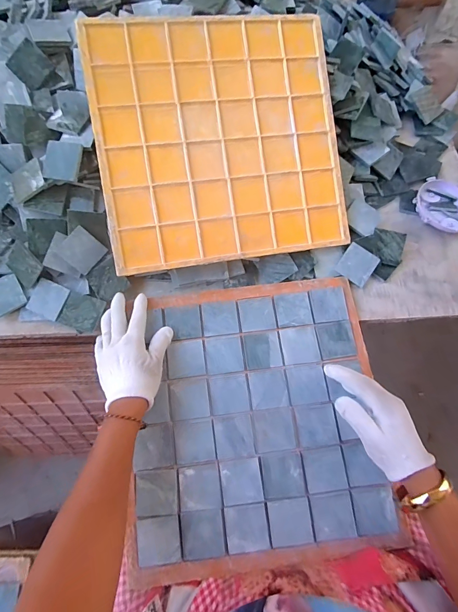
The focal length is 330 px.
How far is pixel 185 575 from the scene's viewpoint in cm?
38.0

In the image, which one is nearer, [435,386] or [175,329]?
[175,329]

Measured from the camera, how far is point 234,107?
0.447 m

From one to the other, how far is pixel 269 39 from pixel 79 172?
0.315 metres

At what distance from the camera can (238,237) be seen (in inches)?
17.93

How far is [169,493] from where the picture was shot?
1.317 feet

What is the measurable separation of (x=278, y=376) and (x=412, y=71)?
24.31 inches

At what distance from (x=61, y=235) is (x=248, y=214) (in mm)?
260

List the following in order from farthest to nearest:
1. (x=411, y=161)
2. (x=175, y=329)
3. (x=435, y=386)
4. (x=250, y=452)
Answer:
(x=435, y=386)
(x=411, y=161)
(x=175, y=329)
(x=250, y=452)

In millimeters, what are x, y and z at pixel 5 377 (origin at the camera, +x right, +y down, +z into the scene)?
(-391, 126, 577)

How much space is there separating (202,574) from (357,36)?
822 millimetres

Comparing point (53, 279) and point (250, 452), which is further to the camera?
point (53, 279)

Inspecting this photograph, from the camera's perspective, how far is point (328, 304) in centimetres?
46.2

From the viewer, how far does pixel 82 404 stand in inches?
25.94

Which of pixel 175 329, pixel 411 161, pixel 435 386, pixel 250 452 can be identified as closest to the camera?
pixel 250 452

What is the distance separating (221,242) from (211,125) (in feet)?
0.517

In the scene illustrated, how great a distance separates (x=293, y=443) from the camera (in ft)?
1.366

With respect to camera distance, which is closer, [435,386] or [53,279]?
[53,279]

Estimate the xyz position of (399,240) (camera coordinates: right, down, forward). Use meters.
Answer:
(0.250, -0.096, 0.483)

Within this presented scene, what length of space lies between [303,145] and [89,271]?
35.1 centimetres

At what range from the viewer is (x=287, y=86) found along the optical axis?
454 millimetres

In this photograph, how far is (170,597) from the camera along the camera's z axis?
14.58 inches

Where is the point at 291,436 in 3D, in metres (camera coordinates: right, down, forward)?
(0.080, 0.166, 0.419)
